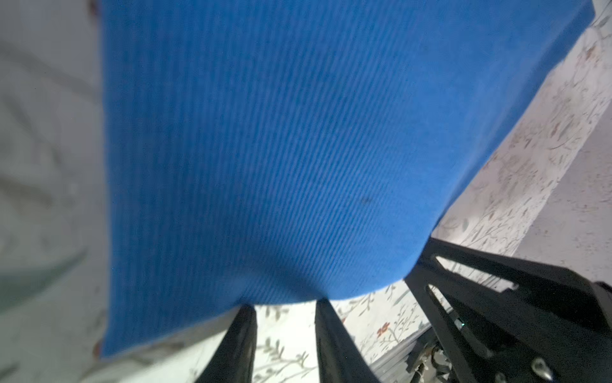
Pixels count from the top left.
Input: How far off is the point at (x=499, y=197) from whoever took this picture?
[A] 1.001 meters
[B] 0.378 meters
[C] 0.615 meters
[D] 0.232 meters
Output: D
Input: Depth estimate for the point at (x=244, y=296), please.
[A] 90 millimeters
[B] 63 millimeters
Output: A
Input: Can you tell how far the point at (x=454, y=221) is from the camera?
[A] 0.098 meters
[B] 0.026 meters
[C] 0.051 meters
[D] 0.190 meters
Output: D
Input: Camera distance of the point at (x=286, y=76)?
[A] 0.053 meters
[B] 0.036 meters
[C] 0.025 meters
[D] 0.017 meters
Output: A
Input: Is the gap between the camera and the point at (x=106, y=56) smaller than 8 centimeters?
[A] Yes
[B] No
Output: A
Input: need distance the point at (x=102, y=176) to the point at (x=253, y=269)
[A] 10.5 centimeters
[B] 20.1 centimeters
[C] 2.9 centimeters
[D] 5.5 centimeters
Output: D
